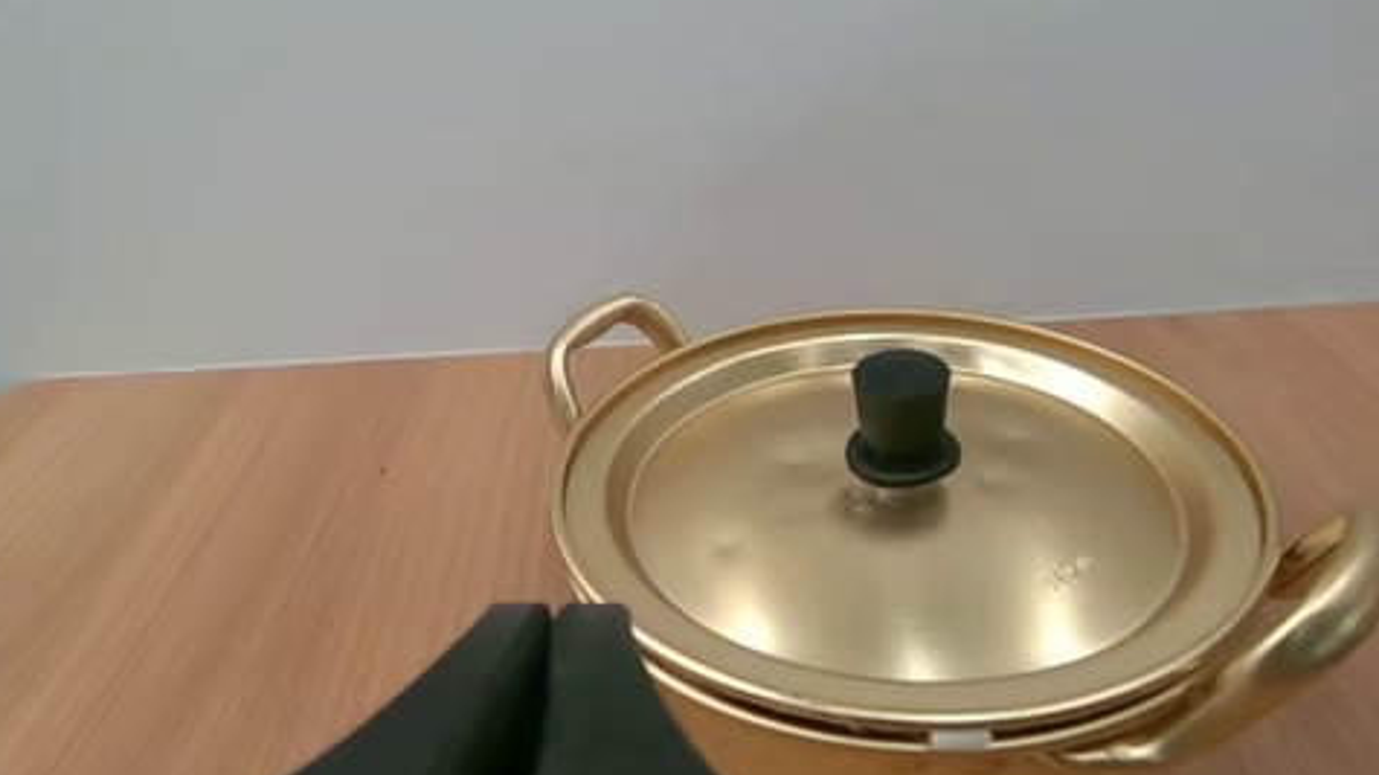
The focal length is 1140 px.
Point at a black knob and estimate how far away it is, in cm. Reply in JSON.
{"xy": [901, 445], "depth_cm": 26.5}
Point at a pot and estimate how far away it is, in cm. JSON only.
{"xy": [953, 576], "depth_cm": 24.1}
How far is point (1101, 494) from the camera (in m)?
0.267
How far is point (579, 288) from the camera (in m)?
0.499
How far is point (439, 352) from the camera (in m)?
0.515
